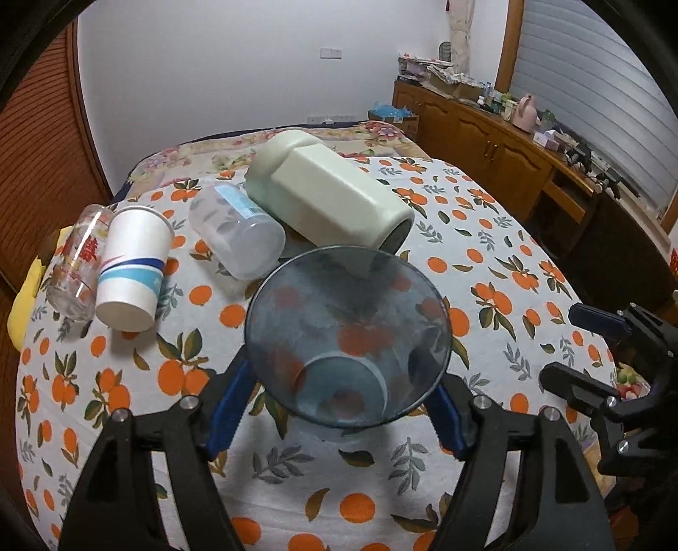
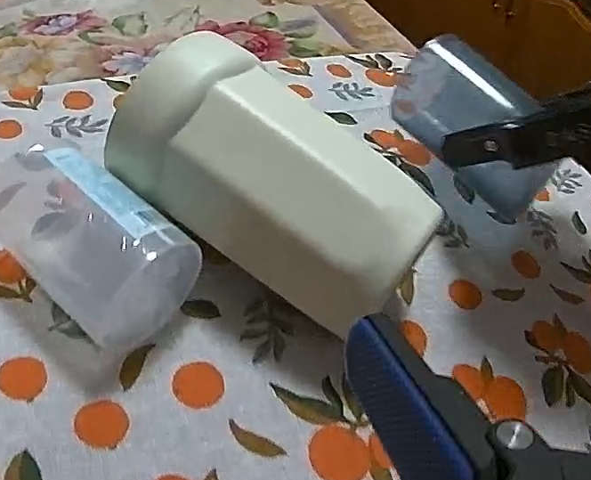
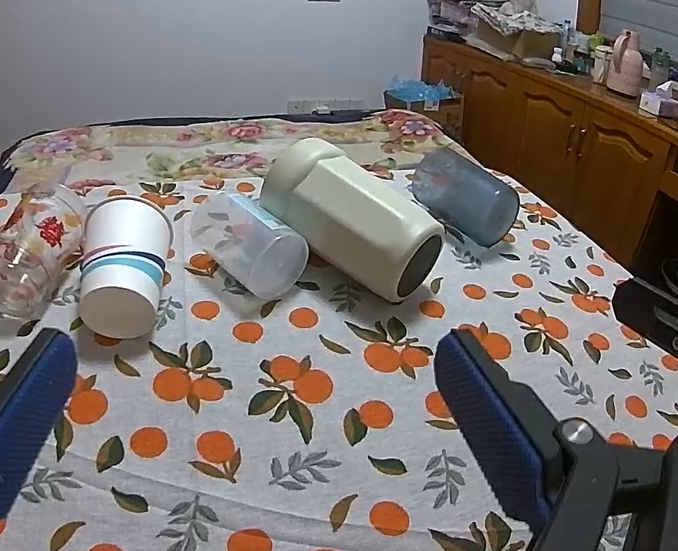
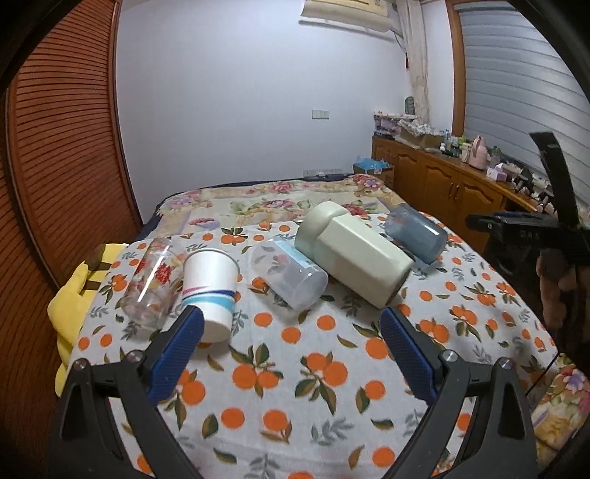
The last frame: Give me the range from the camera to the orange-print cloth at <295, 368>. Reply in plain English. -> 19 cm from the camera.
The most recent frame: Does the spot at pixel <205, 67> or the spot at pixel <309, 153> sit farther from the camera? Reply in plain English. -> The spot at pixel <309, 153> is more distant.
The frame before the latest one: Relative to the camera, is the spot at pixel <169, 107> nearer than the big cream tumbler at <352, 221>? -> No
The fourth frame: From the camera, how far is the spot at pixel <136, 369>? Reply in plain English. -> The depth is 6 cm.
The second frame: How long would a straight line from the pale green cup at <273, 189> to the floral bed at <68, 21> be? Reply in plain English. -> Roughly 95 cm.
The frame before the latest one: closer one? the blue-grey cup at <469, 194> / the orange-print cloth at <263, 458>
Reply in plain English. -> The orange-print cloth, I think.
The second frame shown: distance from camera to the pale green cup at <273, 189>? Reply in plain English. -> Roughly 21 cm.
